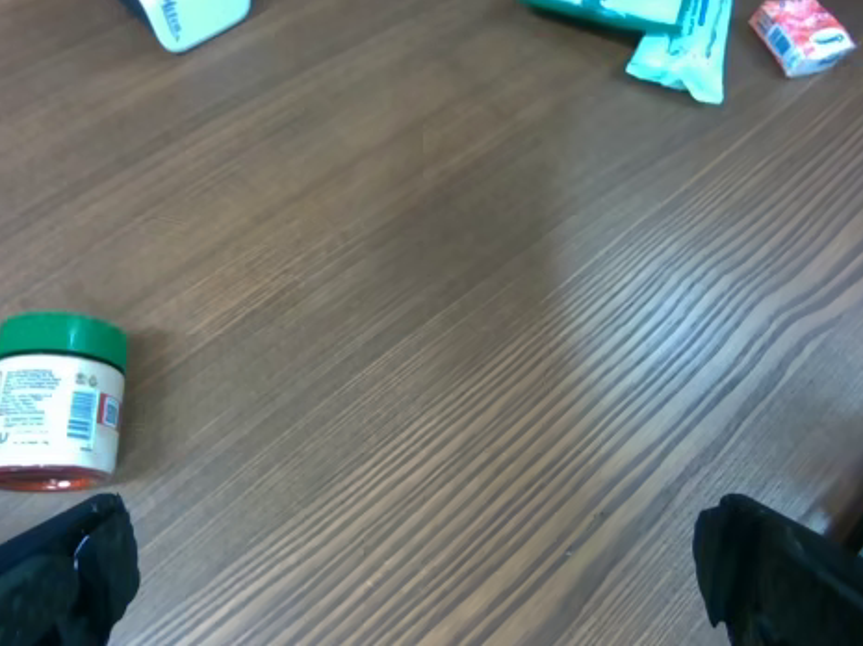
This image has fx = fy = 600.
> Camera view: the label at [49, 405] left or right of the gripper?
Left
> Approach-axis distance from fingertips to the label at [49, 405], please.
Around 6.9 in
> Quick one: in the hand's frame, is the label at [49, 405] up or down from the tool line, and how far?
Down 3.9 in
